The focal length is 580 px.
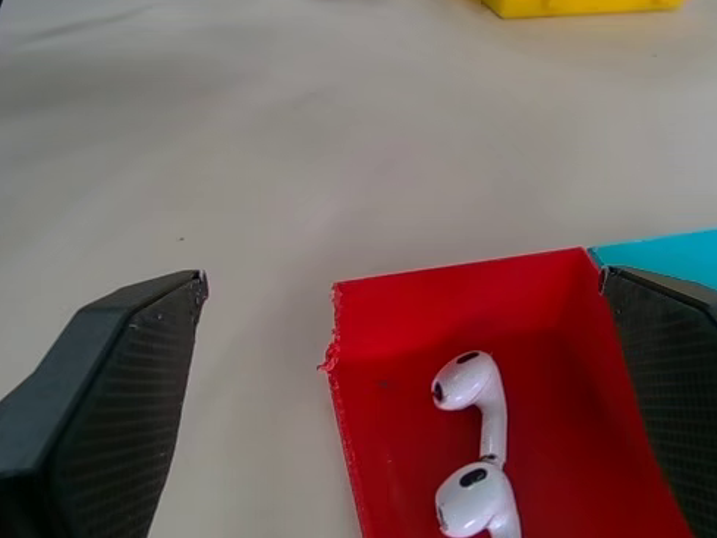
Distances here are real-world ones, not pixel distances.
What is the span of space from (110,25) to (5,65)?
7.5 centimetres

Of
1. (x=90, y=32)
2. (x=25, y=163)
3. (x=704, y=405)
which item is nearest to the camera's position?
(x=704, y=405)

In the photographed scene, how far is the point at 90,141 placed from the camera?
0.905ft

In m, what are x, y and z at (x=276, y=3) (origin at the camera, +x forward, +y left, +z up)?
(0.415, 0.059, 0.192)

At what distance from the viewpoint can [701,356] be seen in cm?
7.3

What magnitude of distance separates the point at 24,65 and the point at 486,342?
307 mm

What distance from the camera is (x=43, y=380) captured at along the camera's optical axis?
6.6cm

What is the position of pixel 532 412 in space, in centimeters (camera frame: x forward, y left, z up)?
(16.5, -5.0, -4.1)

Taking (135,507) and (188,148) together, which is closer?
(135,507)

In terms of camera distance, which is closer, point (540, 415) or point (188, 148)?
point (540, 415)

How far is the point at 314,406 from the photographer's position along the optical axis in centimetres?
16.8

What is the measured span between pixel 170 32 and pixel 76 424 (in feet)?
1.194

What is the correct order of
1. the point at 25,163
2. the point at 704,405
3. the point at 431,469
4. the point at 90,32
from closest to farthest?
the point at 704,405
the point at 431,469
the point at 25,163
the point at 90,32

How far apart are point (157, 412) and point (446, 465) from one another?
96mm

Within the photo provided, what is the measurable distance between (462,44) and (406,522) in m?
0.307

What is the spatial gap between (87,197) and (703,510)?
0.242 meters

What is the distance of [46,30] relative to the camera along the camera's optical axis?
36.7 centimetres

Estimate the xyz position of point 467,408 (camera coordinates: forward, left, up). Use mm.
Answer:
(166, -31, -40)

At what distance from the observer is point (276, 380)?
174 mm

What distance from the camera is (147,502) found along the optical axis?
0.076 meters

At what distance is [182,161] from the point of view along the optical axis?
26.2 cm

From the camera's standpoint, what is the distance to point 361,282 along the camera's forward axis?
15.8cm

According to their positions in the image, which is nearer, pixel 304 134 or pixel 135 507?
pixel 135 507
